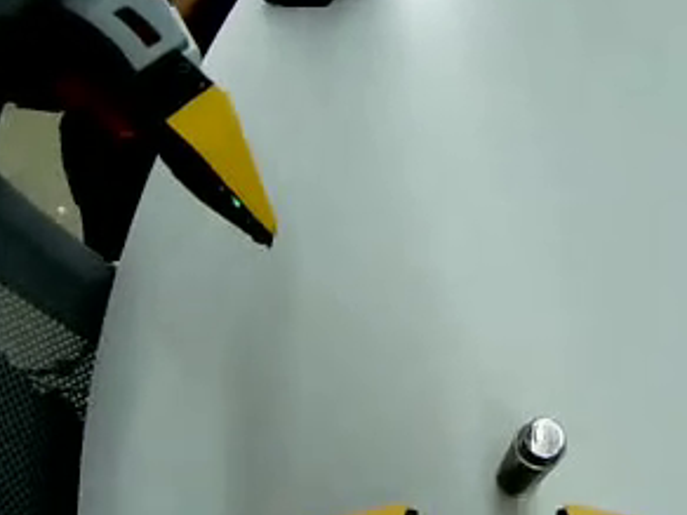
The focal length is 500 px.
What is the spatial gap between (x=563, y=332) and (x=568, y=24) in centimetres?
29.7

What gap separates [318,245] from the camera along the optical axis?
247mm

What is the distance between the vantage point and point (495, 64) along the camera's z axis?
12.78 inches

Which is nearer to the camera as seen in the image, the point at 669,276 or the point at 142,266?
the point at 669,276

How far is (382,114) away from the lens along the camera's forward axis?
11.94 inches

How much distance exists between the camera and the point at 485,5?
387 millimetres

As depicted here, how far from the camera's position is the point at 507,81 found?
1.020 feet

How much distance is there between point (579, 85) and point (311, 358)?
25.4 cm

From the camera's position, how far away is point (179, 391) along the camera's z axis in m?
0.212

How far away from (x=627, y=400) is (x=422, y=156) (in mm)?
170

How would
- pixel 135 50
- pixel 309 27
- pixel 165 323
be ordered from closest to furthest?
pixel 135 50 → pixel 165 323 → pixel 309 27

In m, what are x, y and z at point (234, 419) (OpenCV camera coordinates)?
(-0.049, 0.066, 0.199)

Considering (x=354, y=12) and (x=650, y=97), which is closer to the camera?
(x=650, y=97)

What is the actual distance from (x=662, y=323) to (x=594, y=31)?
11.03 inches

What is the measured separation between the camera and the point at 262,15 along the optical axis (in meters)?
0.430

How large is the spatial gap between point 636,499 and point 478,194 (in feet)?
0.551

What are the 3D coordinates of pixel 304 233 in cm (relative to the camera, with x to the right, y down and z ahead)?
(-2.0, -1.2, 25.4)

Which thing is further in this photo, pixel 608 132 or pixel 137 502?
pixel 608 132

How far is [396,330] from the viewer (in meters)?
0.212

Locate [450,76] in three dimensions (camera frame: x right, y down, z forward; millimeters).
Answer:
(68, -125, 321)

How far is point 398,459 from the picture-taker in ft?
0.585

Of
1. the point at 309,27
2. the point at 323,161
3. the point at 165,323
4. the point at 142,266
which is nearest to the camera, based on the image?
the point at 165,323

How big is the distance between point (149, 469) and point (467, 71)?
305mm
